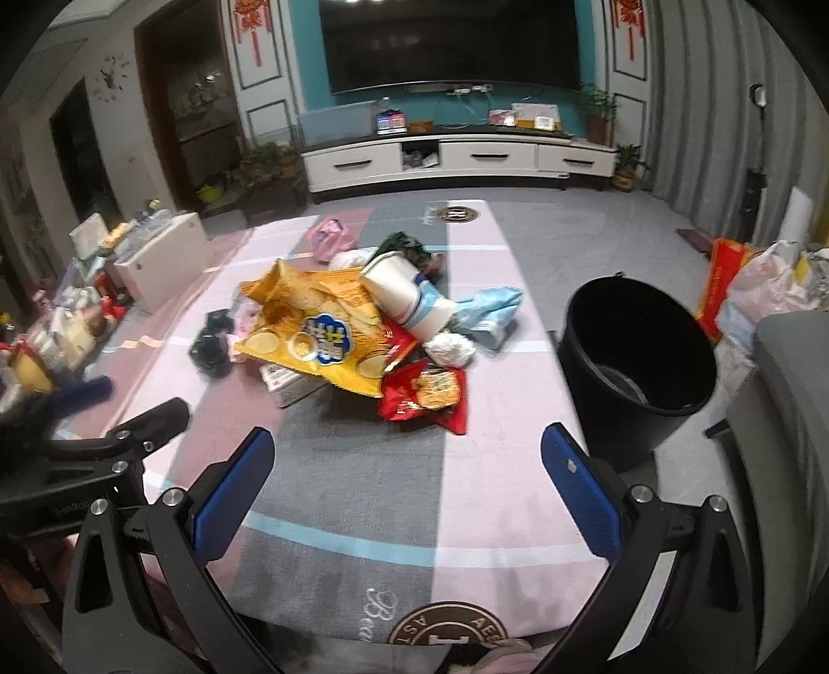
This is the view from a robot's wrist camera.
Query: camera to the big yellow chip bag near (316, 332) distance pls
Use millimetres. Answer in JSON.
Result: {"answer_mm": 235}
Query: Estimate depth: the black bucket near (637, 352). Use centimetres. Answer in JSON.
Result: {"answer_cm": 41.4}
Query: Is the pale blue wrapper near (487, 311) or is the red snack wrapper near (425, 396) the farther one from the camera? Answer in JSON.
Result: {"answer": "pale blue wrapper"}
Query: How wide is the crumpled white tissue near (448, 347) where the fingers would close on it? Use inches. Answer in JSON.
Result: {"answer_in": 1.3}
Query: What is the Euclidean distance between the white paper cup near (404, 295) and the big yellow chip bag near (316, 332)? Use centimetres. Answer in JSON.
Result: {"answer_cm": 8.5}
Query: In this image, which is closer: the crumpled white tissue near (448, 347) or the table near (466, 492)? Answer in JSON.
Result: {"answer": "table"}
